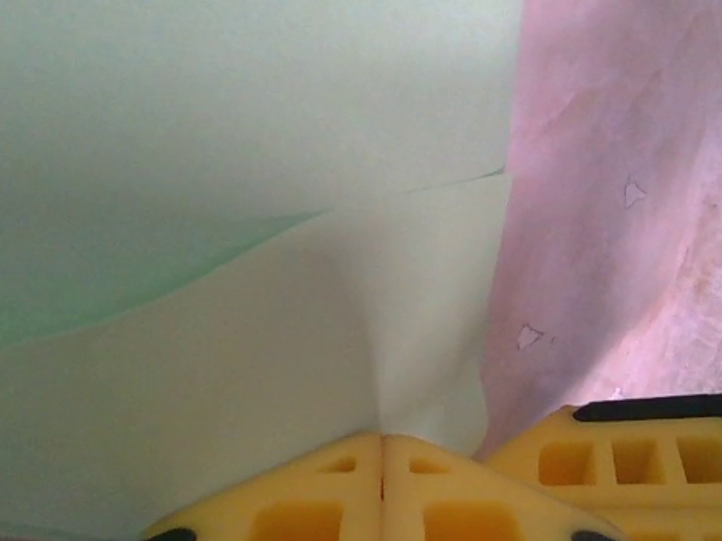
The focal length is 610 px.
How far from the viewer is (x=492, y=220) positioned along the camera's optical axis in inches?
4.05

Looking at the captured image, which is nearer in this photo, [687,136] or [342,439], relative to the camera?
[342,439]

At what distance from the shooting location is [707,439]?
10.6 cm

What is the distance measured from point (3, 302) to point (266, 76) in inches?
1.25

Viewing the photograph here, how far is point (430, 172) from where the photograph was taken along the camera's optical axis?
8.6 cm

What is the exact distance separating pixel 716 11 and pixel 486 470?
0.150 metres

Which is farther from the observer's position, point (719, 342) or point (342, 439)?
point (719, 342)

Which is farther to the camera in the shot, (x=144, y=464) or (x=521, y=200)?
(x=521, y=200)

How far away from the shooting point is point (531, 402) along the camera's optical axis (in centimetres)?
14.1

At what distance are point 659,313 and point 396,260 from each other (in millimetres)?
153

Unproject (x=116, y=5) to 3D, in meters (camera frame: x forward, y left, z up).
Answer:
(0.049, 0.020, 0.022)

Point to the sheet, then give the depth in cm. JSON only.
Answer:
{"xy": [201, 101], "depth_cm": 5.7}

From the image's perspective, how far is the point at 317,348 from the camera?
0.080 m

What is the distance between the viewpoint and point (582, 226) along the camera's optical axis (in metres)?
0.133

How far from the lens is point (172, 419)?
0.217ft

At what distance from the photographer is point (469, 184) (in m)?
0.095

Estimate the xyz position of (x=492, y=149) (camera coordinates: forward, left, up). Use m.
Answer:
(0.097, -0.021, 0.020)

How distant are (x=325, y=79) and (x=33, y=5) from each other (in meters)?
0.031
